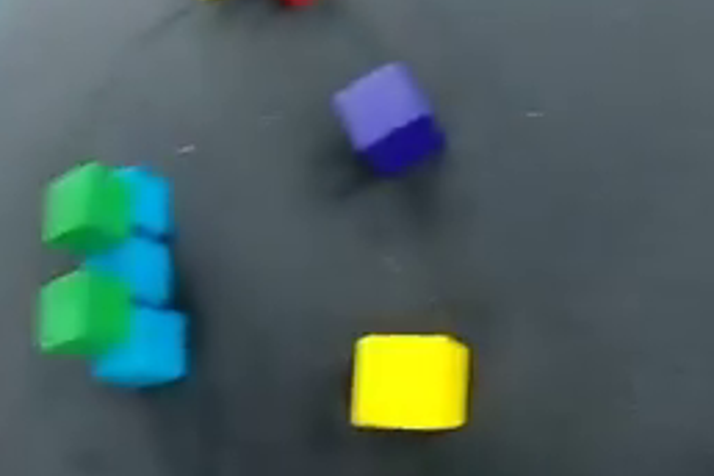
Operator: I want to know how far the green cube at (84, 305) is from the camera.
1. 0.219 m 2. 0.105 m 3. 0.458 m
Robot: 1
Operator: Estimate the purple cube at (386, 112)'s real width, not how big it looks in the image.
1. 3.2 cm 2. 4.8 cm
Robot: 1
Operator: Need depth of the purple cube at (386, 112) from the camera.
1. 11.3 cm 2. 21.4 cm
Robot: 2
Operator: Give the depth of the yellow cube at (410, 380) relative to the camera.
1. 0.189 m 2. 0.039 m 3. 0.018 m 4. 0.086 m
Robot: 1
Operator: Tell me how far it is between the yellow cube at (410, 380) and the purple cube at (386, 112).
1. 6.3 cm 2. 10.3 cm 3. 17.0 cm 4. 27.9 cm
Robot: 2
